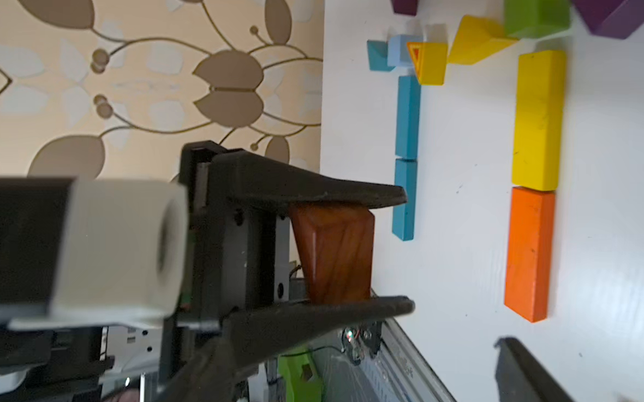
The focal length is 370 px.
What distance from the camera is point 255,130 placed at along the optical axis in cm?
79.8

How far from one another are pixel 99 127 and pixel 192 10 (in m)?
0.269

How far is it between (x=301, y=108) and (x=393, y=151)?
1.350 feet

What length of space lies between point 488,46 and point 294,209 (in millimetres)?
207

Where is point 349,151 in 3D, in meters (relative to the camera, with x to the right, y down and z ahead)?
(0.046, -0.077, 0.582)

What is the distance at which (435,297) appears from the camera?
394 mm

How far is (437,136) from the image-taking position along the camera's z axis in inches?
14.18

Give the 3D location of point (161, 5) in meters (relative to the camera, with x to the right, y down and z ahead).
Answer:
(-0.298, -0.345, 0.683)

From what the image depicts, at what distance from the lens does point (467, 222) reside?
1.087ft

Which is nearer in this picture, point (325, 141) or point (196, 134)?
point (325, 141)

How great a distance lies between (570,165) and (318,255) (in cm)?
18.5

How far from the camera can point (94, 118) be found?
0.710 m

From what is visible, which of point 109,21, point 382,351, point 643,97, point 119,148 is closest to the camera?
point 643,97

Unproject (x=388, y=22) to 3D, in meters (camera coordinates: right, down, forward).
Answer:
(0.085, -0.211, 0.435)

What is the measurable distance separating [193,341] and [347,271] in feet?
0.243

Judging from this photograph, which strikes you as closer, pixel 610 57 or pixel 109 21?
pixel 610 57

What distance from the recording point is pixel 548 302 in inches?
10.28

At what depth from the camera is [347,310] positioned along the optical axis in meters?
0.170

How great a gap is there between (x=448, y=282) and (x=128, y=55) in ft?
2.200

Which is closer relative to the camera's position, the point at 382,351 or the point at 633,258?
the point at 633,258

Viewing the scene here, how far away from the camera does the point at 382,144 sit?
472 mm

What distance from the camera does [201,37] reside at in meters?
0.716

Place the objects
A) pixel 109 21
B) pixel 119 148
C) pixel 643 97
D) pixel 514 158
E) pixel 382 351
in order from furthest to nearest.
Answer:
pixel 119 148, pixel 109 21, pixel 382 351, pixel 514 158, pixel 643 97
